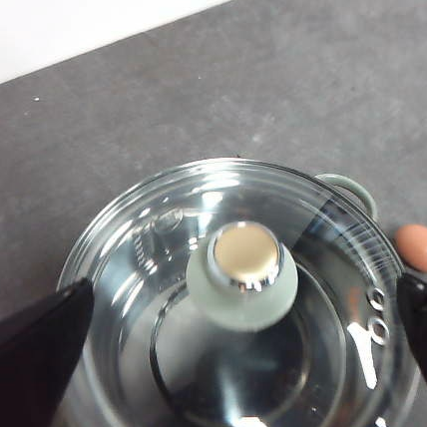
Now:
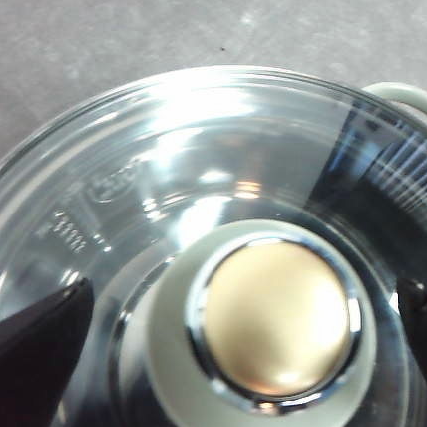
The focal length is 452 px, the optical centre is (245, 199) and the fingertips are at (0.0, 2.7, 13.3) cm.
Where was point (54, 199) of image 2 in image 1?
[135, 227]
